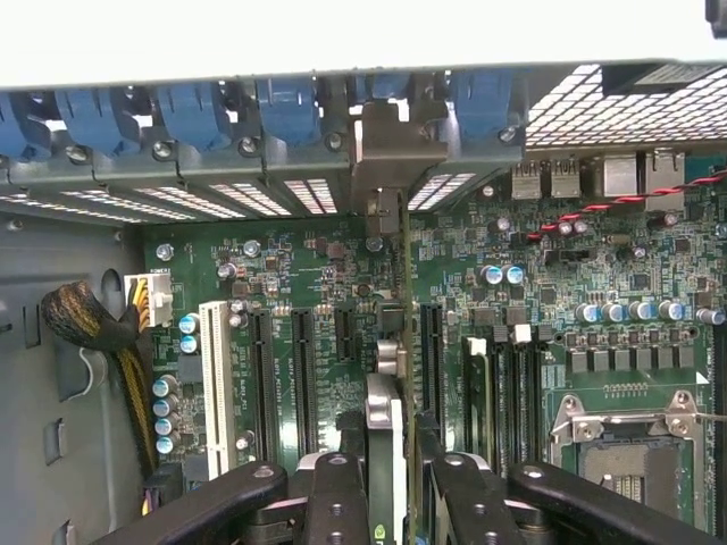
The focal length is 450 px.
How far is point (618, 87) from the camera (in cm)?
8.7
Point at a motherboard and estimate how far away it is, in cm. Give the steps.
Pixel: (563, 343)
Endpoints: (153, 358), (713, 358)
Size in pixels = 713 − 153 = 560 px
Actual size ≈ 27.5 cm
Distance = focal length × actual size ÷ size in pixels = 450 × 27.5 ÷ 560 = 22.1 cm
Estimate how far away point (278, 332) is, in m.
0.216
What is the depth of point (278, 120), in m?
0.092
